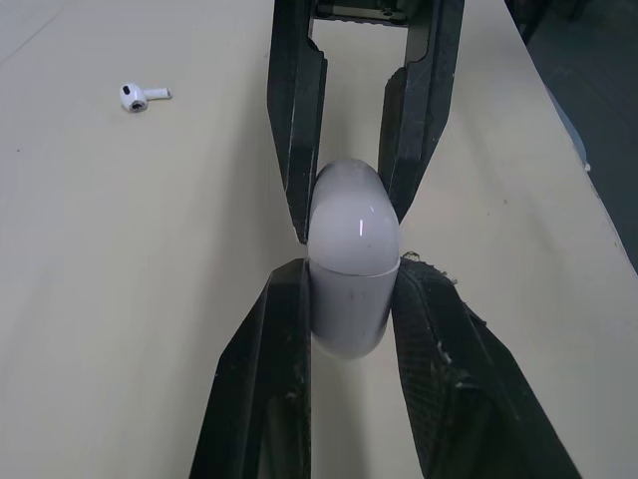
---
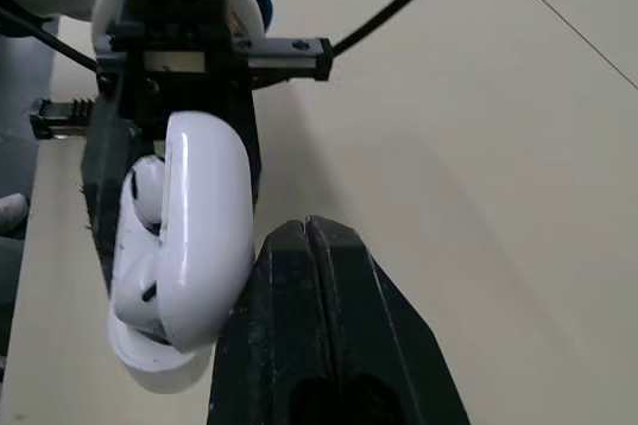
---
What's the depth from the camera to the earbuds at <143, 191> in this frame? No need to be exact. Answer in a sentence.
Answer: The distance from the camera to the earbuds at <143, 191> comes out to 87 mm.
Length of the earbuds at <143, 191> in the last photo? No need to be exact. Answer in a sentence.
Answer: Along its longest axis, the earbuds at <143, 191> in the last photo measures 14 mm.
